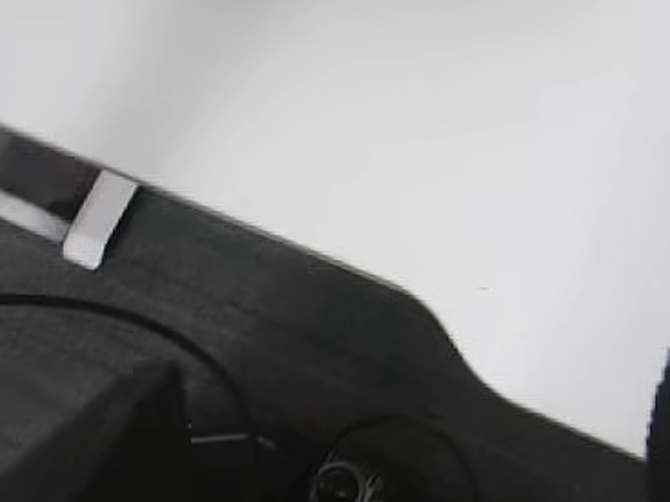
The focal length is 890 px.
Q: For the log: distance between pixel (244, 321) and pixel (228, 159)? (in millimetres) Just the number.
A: 725
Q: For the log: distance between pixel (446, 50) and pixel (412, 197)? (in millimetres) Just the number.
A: 66
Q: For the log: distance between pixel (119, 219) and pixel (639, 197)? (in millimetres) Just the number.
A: 926
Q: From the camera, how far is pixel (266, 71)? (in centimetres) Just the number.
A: 39.6
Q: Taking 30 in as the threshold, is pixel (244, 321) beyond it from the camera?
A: Yes.
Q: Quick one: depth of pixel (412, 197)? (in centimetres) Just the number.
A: 36.0
